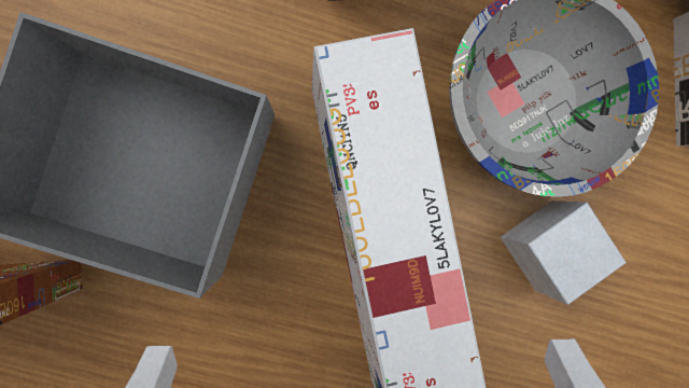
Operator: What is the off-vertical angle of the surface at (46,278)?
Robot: approximately 0 deg
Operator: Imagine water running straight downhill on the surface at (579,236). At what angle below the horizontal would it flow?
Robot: approximately 0 deg
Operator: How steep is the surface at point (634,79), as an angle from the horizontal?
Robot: approximately 75 deg
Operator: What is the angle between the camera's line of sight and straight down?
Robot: approximately 4 deg
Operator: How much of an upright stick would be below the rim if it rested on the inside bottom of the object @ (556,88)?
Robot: approximately 26 millimeters
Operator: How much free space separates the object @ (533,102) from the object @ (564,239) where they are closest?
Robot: approximately 5 millimeters
